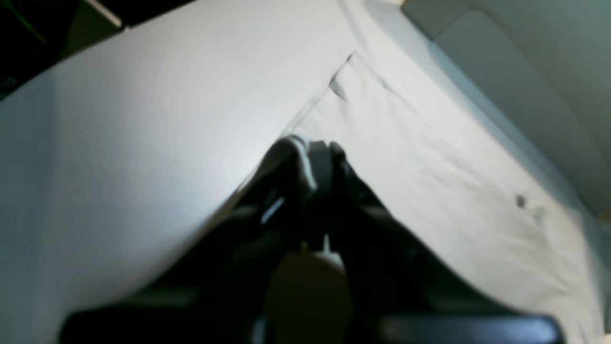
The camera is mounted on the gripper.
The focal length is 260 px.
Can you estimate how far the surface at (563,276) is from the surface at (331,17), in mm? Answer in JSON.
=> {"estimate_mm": 637}
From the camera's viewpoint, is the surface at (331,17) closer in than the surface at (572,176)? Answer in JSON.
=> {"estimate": true}
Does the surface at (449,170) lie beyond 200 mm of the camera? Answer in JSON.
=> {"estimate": true}
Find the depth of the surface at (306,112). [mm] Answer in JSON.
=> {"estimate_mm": 335}
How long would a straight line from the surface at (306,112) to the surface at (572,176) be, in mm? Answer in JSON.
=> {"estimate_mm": 732}
